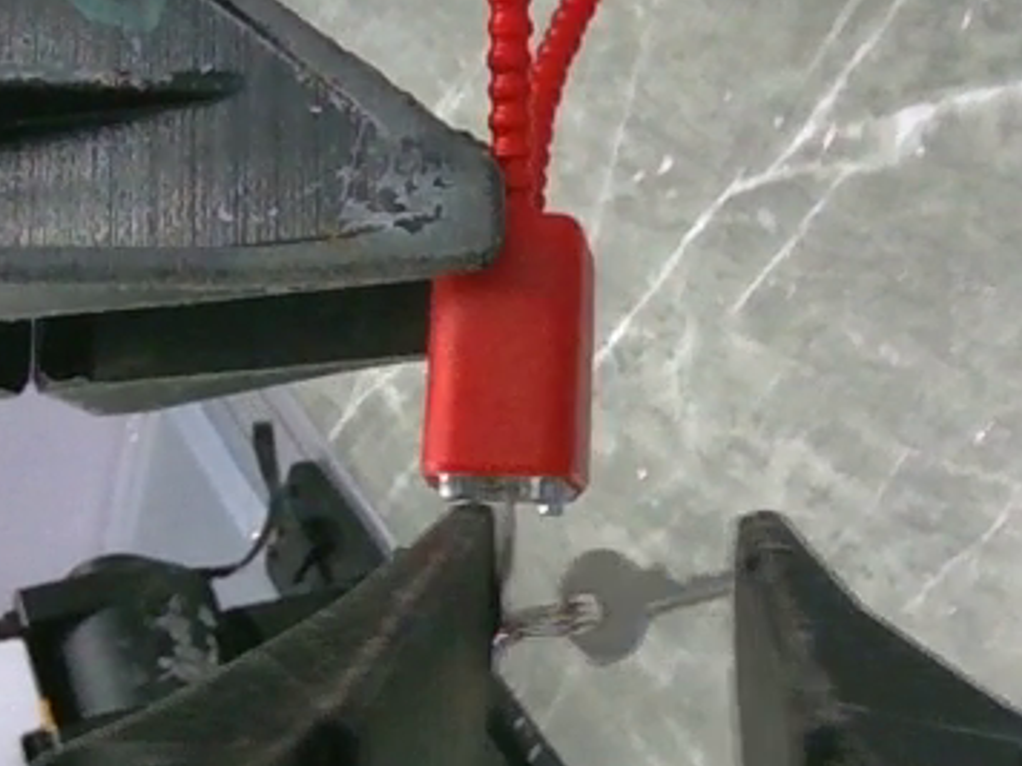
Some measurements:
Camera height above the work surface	28.1 centimeters
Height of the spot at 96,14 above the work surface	22.9 centimeters
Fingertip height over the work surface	18.4 centimeters
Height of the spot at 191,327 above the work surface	20.9 centimeters
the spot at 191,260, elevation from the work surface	22.6 centimeters
